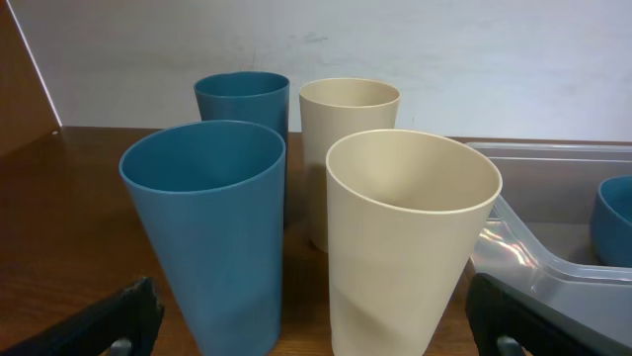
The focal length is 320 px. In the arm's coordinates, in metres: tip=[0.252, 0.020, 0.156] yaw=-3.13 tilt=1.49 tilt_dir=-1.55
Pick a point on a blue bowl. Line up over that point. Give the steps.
Blue bowl: pixel (610, 221)
Spot straight below the gripper: below the picture
Error right in the picture: about 0.276 m
Error up in the picture: about 0.173 m
Picture right, in the arm's axes = (cos(yaw), sin(yaw)) = (cos(-3.13), sin(-3.13)) = (-1.000, -0.012)
Picture up, in the arm's axes = (-sin(yaw), cos(yaw)) = (0.012, -1.000)
Move = error right * picture right + error up * picture up = 0.276 * (-1.000, -0.012) + 0.173 * (0.012, -1.000) = (-0.274, -0.176) m
Goal = tip + move = (0.252, 0.020) + (-0.274, -0.176) = (-0.022, -0.156) m
Distance to move = sqrt((-0.274)^2 + (-0.176)^2) = 0.326 m
Lined up before the move (within 0.02 m)? 0.326 >= 0.02, so no
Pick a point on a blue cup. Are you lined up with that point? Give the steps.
Blue cup: pixel (202, 176)
Spot straight below the gripper: below the picture
Error right in the picture: about -0.081 m
Error up in the picture: about 0.135 m
Picture right, in the arm's axes = (cos(yaw), sin(yaw)) = (cos(-3.13), sin(-3.13)) = (-1.000, -0.012)
Picture up, in the arm's axes = (-sin(yaw), cos(yaw)) = (0.012, -1.000)
Move = error right * picture right + error up * picture up = -0.081 * (-1.000, -0.012) + 0.135 * (0.012, -1.000) = (0.083, -0.134) m
Goal = tip + move = (0.252, 0.020) + (0.083, -0.134) = (0.335, -0.114) m
Distance to move = sqrt(0.083^2 + (-0.134)^2) = 0.158 m
Lined up (within 0.02 m)? 0.158 >= 0.02, so no
